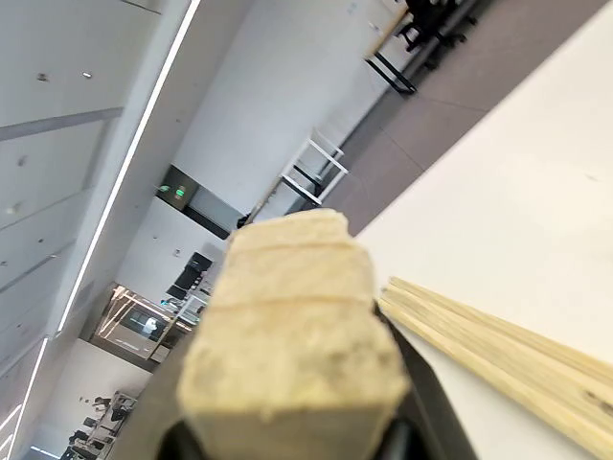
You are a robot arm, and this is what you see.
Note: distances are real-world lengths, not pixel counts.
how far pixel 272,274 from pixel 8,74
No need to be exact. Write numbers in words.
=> One hundred nine inches
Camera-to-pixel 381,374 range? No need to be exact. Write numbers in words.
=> Two inches
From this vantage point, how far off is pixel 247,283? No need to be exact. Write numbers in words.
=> Three inches
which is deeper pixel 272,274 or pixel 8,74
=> Pixel 8,74
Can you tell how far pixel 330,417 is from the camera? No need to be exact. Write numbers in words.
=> Two inches
